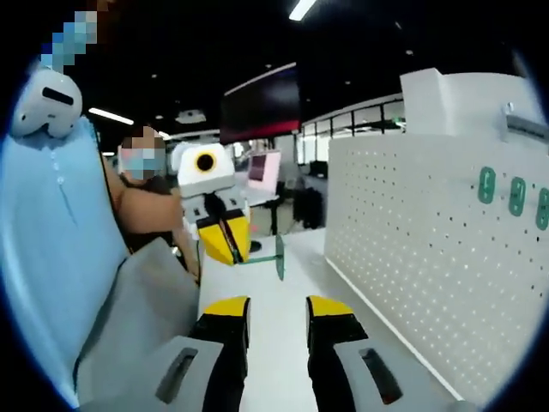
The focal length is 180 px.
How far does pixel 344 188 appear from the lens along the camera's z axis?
1.428 ft

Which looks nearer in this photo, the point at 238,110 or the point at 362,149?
the point at 362,149

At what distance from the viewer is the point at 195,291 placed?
0.404 metres

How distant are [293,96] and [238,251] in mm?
730

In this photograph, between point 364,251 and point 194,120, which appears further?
point 194,120

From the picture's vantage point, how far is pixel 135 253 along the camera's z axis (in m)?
0.277

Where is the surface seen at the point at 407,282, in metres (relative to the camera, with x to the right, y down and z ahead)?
(0.232, 0.126, 0.246)

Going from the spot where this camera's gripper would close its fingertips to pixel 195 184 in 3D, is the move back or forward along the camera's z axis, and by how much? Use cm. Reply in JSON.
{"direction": "forward", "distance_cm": 8.8}

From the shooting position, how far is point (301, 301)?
392 millimetres

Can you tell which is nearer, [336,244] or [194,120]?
[336,244]

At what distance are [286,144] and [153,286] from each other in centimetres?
538.7

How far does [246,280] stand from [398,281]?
1.247 feet

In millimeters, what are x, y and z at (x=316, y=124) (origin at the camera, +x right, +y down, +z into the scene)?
(1307, -2950, 5467)

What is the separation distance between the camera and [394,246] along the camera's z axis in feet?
0.936

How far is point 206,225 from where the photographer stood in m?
0.169

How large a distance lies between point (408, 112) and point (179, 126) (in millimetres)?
5984

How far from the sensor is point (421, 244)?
222 millimetres

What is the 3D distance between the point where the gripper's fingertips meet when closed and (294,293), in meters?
0.330

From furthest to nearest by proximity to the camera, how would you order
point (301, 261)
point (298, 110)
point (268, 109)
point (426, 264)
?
point (268, 109)
point (298, 110)
point (301, 261)
point (426, 264)

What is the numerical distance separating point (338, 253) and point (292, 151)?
520.7 cm

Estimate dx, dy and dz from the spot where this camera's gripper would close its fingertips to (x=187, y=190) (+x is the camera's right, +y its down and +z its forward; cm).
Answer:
(-12.8, -8.4, 8.6)

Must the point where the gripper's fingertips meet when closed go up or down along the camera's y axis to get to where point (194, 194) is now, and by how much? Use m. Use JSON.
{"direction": "up", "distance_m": 0.079}

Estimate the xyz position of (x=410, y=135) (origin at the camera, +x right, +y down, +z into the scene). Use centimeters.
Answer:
(21.5, -12.5, 21.7)

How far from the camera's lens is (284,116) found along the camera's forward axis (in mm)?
705

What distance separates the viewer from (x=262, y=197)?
89.4 cm

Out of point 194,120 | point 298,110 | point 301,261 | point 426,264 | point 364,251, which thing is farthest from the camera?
point 194,120

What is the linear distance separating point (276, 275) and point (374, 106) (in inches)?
170.95
